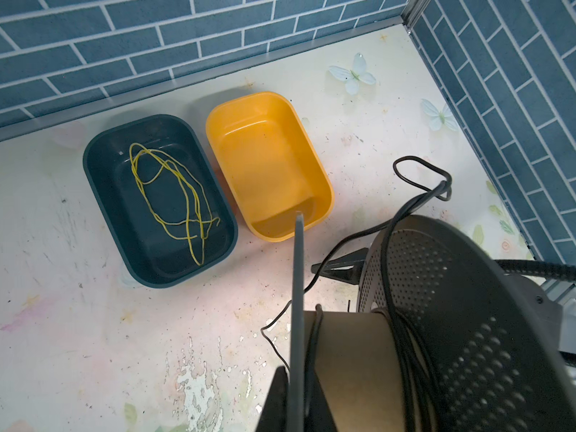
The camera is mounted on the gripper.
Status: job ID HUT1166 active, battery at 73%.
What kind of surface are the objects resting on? They are on a worn, pale surface with faded floral and butterfly decorations.
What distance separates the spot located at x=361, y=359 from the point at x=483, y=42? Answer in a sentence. The spot located at x=361, y=359 and the point at x=483, y=42 are 76.8 centimetres apart.
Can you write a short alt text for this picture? A wrist camera view looks down at two open containers on a worn tabletop beside a brick-patterned wall.
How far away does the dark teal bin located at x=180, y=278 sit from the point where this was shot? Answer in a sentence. The dark teal bin located at x=180, y=278 is at a depth of 35.2 centimetres.
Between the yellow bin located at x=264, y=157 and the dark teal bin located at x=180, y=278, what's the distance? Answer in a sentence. The Euclidean distance from the yellow bin located at x=264, y=157 to the dark teal bin located at x=180, y=278 measures 26.1 centimetres.
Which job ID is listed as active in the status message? The active job ID is HUT1166.
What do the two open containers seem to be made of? Smooth plastic
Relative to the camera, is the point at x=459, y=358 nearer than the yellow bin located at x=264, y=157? Yes
